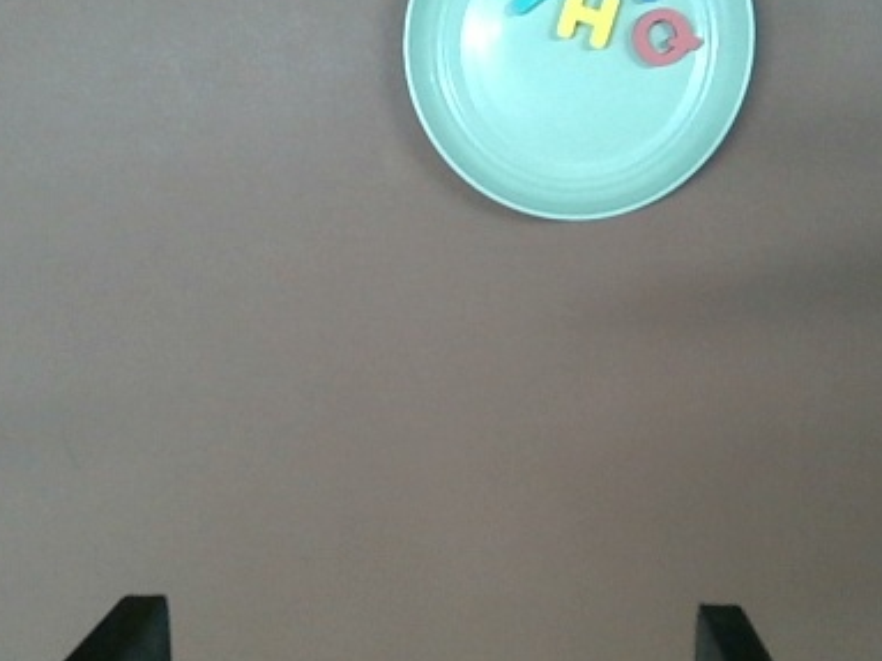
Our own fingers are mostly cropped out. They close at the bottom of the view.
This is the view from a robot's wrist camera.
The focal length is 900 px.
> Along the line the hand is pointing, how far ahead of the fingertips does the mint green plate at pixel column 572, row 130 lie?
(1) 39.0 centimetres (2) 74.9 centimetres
(1) 39.0 centimetres
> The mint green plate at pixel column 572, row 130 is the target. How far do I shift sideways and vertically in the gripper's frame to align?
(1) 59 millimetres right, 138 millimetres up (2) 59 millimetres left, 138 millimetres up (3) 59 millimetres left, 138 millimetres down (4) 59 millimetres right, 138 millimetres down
(1) 59 millimetres right, 138 millimetres up
